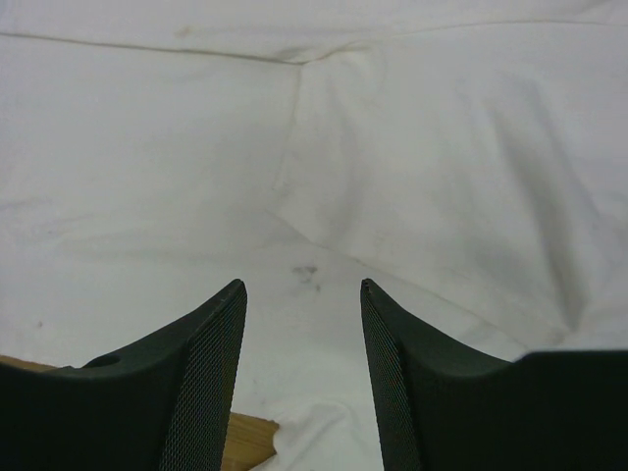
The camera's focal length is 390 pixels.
**What's the range from the camera to point x=347, y=406?
A) 66 mm
B) 129 mm
C) 251 mm**
C

**What's the distance between point x=250, y=44 and point x=47, y=238?
A) 192 mm
B) 117 mm
C) 72 mm
D) 315 mm**
A

**For this image, is the camera closer to point x=47, y=238 or not, when compared with point x=250, y=44?
A) Yes
B) No**
B

**Depth reading at point x=29, y=279?
A) 182 mm
B) 80 mm
C) 273 mm
D) 121 mm**
C

**As seen in the photo, which lies farther from the camera: point x=607, y=183 or point x=481, y=435?
A) point x=607, y=183
B) point x=481, y=435**
A

**How far is point x=48, y=439 from where the picture was taken?
A) 47 mm
B) 10 mm
C) 21 mm**
A

